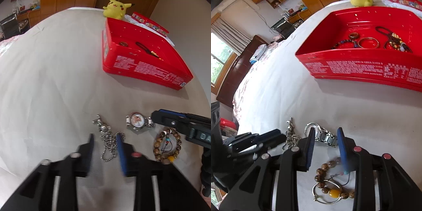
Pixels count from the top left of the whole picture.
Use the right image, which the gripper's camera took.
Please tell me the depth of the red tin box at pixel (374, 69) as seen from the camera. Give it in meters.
0.109 meters.

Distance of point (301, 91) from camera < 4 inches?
No.

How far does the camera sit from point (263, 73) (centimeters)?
40.3 centimeters.

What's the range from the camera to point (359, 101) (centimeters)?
13.9 centimeters.

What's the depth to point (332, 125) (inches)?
5.8 inches.

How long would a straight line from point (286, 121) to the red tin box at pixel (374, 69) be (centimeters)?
18.4 centimeters.

